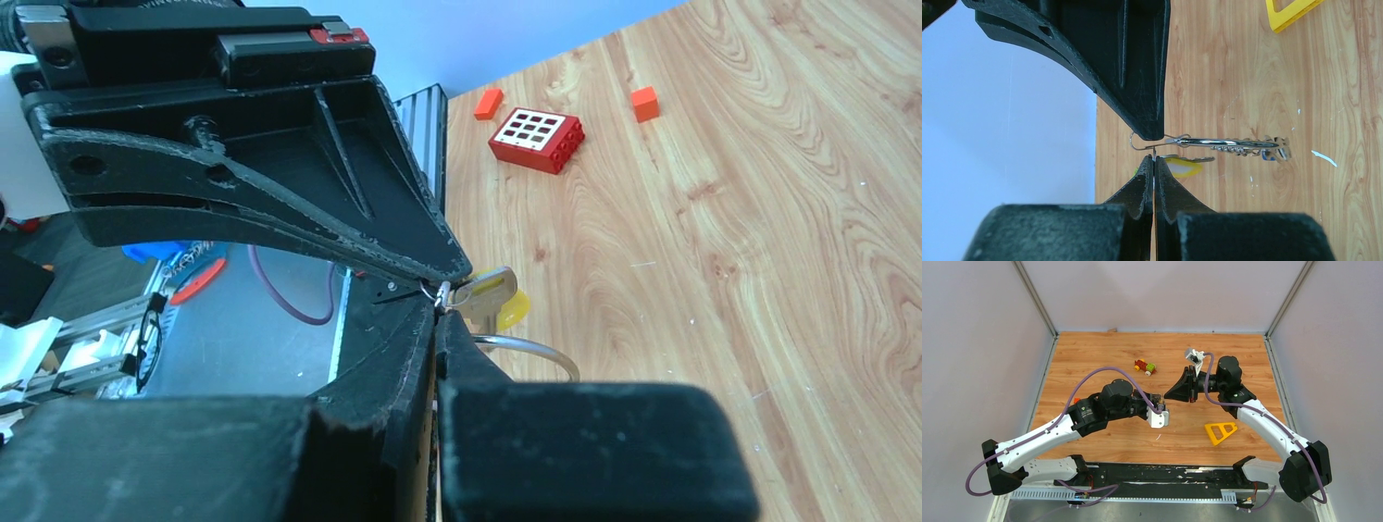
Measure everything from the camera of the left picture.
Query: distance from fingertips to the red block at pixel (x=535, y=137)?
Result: That's about 445 mm.
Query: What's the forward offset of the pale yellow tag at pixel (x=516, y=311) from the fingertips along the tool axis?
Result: Approx. 15 mm.
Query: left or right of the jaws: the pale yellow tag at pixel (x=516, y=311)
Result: That's right.
